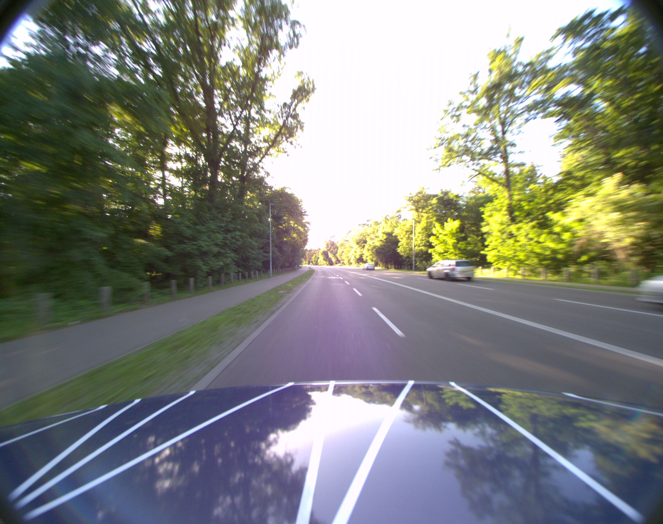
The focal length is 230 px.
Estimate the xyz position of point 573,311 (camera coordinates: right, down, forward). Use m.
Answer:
(7.03, 1.37, 6.79)

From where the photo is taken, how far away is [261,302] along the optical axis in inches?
397

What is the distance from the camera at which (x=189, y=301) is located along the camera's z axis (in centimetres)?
1089

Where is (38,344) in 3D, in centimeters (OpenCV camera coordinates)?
(-646, 176, 511)

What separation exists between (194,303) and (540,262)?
26336 millimetres

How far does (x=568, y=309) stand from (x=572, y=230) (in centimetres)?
1342

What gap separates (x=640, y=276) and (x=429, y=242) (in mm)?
24750

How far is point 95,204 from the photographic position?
9564 millimetres

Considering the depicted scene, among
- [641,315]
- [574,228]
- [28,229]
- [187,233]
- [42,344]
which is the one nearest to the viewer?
[42,344]

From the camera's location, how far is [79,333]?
19.6ft

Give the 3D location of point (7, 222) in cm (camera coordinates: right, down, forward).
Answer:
(-1123, -145, 803)

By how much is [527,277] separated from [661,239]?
759 centimetres

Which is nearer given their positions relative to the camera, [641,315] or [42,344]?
[42,344]

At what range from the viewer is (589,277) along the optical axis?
14.9 metres

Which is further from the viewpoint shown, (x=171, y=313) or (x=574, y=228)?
(x=574, y=228)

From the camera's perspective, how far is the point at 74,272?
829 centimetres

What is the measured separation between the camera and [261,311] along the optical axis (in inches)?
330

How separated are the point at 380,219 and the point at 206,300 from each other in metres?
61.8

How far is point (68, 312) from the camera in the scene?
7315 millimetres

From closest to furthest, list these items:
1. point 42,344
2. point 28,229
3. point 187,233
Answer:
1. point 42,344
2. point 28,229
3. point 187,233

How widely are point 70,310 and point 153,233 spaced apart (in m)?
5.90

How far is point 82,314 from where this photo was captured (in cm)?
722

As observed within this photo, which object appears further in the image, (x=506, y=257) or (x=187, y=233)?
(x=506, y=257)
